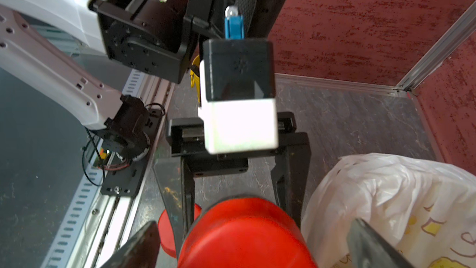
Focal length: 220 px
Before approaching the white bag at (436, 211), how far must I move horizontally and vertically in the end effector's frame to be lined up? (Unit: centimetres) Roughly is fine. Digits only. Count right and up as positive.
[18, -9]
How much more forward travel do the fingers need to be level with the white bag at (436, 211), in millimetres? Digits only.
92
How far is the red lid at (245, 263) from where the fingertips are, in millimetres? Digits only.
11
